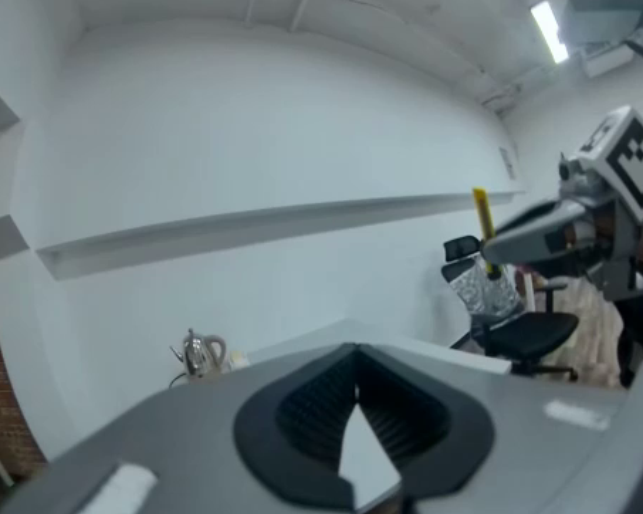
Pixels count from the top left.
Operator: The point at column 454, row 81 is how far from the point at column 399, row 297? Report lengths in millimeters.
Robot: Approx. 2571 mm.
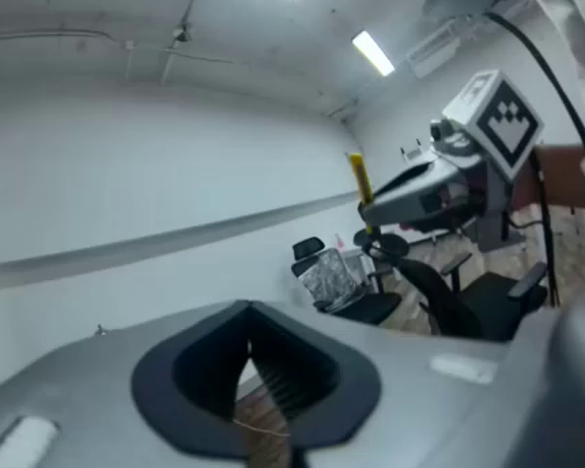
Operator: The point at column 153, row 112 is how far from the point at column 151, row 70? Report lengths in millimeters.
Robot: Approx. 445 mm.
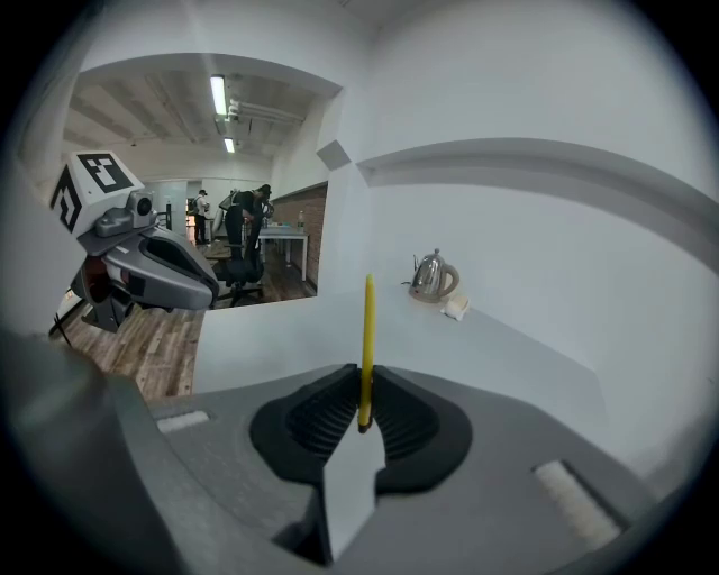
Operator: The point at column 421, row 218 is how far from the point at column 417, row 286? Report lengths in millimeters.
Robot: Approx. 382 mm.
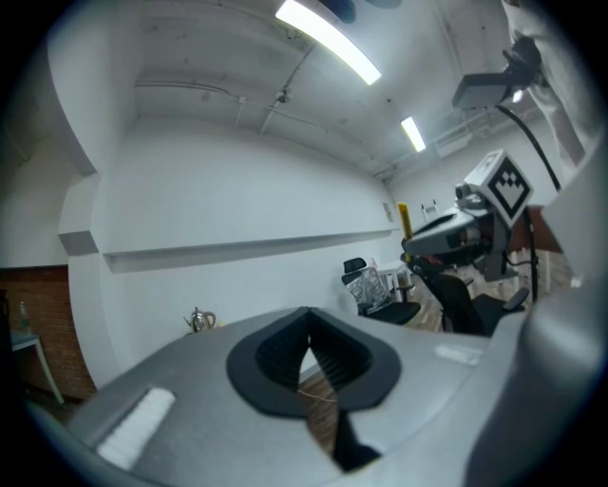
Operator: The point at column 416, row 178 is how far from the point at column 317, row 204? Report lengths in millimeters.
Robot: Approx. 3190 mm.
